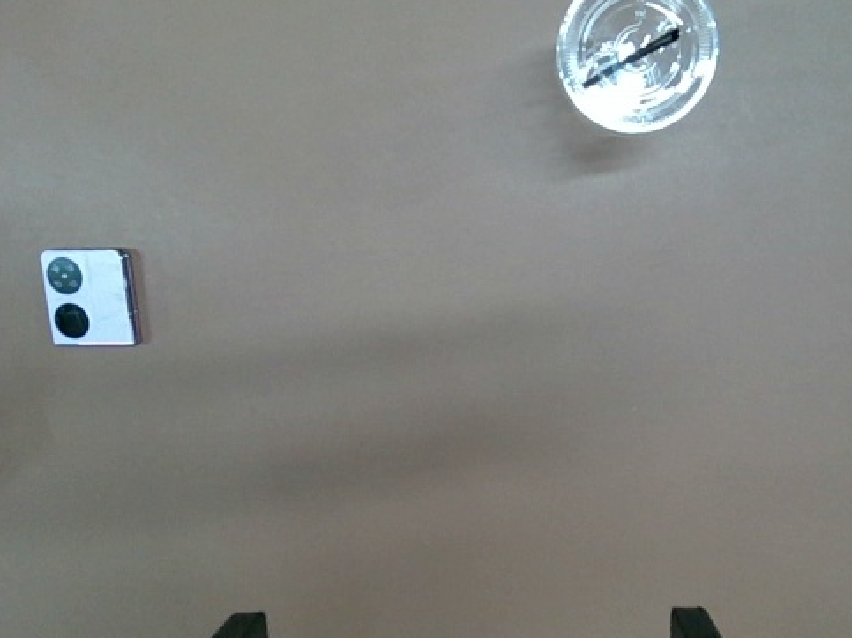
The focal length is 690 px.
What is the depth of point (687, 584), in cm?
65.4
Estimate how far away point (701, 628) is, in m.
0.14
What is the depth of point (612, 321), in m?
0.60
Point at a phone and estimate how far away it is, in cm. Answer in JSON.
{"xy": [89, 296], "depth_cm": 60.2}
